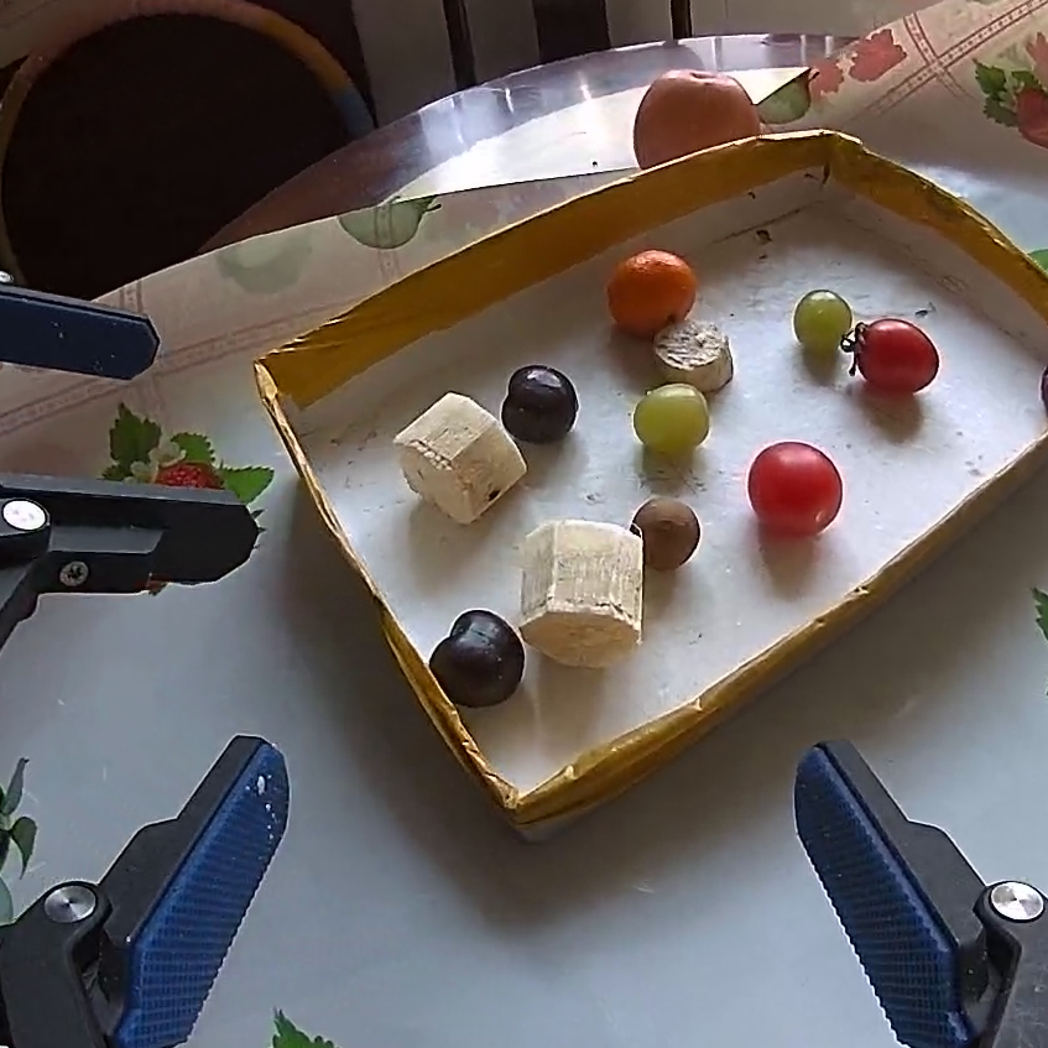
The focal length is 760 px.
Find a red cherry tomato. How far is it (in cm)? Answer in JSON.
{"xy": [796, 485], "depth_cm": 22.3}
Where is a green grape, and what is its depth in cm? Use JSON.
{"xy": [672, 418], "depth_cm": 25.3}
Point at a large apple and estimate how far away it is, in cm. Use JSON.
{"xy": [692, 110], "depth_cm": 34.0}
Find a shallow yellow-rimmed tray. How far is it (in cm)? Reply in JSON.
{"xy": [775, 217], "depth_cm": 34.1}
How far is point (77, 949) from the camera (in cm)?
6.3
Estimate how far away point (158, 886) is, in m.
0.075
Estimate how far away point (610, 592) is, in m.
0.199
